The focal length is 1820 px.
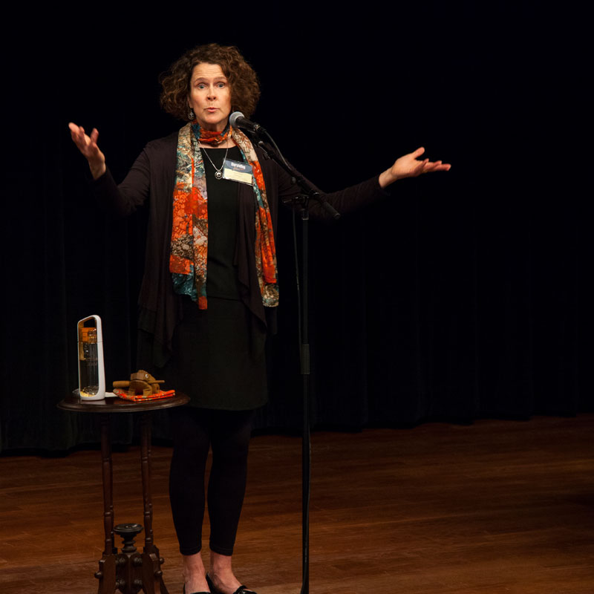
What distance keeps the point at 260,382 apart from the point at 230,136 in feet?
2.26

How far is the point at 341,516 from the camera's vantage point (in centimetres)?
741

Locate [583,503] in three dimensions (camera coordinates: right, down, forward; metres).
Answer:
(1.23, 0.89, 7.83)

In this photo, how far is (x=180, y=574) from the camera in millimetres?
5922

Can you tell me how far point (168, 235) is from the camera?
490cm

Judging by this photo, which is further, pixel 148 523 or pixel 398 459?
pixel 398 459

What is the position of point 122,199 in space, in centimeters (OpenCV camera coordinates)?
(-44, -25, 462)

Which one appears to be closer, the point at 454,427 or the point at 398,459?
the point at 398,459

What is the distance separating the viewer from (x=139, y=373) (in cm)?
469

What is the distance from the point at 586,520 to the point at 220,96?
3.06m

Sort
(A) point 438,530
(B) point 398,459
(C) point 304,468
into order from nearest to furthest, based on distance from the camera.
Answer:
1. (C) point 304,468
2. (A) point 438,530
3. (B) point 398,459

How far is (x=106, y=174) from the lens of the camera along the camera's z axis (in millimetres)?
4473

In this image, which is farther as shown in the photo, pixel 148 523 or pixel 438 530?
pixel 438 530

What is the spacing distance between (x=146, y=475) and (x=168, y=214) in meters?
0.71

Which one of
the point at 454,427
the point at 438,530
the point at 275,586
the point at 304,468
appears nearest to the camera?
the point at 304,468

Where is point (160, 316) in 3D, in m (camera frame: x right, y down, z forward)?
(-0.36, 0.05, 4.84)

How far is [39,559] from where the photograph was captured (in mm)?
6301

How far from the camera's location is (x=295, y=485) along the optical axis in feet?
28.1

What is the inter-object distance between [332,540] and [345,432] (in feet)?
15.6

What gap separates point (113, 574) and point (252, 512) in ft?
9.05

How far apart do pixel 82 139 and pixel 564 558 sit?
277 centimetres

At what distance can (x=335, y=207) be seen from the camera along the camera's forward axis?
5160 millimetres

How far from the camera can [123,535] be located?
4.95 metres
